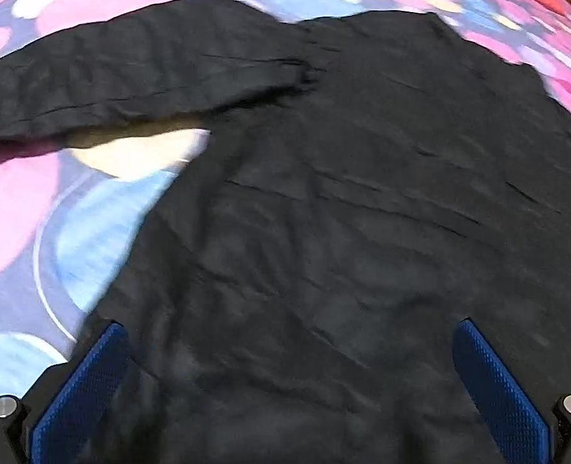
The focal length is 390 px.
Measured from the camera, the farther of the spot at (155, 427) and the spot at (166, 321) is the spot at (166, 321).
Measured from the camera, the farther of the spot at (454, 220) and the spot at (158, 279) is the spot at (454, 220).
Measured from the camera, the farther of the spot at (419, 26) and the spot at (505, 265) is the spot at (419, 26).
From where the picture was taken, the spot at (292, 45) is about 29.9 cm away.
